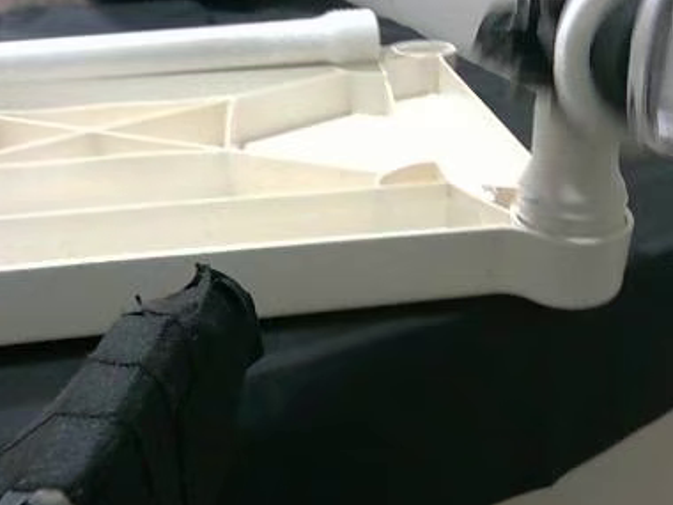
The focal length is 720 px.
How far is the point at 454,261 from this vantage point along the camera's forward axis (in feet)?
0.885

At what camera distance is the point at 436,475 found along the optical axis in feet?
0.925

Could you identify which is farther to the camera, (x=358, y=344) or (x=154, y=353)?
(x=358, y=344)

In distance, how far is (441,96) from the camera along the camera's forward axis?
1.690 feet

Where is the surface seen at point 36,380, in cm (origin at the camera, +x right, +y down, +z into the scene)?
(-10.1, 4.3, 26.3)

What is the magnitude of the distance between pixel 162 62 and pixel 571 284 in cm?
36.0

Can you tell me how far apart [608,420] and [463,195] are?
0.389 ft

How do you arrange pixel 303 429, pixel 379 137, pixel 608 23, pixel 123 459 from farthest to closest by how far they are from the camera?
pixel 379 137 > pixel 303 429 > pixel 608 23 > pixel 123 459

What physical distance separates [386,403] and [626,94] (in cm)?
14.0

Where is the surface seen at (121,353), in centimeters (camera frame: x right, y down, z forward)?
(-2.2, 1.0, 7.9)

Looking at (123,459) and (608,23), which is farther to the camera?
(608,23)

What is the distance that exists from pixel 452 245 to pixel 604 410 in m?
0.109

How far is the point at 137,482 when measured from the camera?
0.233 ft

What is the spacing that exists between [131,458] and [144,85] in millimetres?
476

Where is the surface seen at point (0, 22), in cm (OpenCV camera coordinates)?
(-34.8, -24.2, 78.7)

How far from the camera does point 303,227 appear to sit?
0.971 ft

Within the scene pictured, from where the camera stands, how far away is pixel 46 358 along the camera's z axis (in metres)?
0.274

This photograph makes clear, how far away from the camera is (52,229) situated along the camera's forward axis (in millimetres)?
298

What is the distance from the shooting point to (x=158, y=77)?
517 millimetres

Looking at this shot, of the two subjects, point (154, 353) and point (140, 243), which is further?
point (140, 243)

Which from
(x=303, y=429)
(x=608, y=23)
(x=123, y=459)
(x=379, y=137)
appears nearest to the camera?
(x=123, y=459)

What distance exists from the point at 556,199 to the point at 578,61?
69mm

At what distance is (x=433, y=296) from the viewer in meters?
0.275
